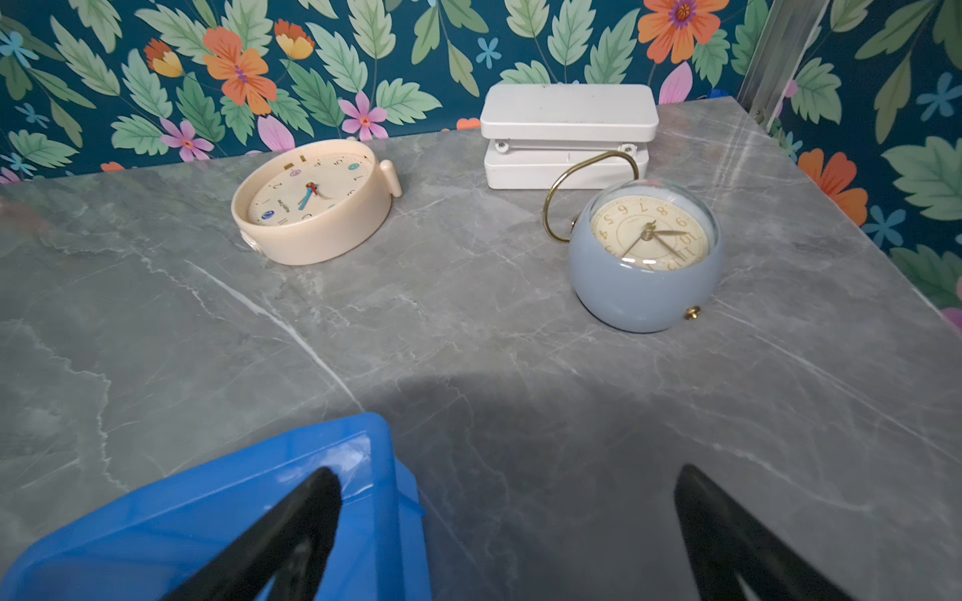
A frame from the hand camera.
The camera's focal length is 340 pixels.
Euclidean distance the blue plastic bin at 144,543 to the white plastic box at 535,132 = 0.295 metres
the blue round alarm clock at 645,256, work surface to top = 0.050 metres
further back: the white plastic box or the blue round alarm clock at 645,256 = the white plastic box
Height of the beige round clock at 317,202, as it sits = 0.039 metres
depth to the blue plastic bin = 0.131 metres
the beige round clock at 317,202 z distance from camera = 0.281 metres
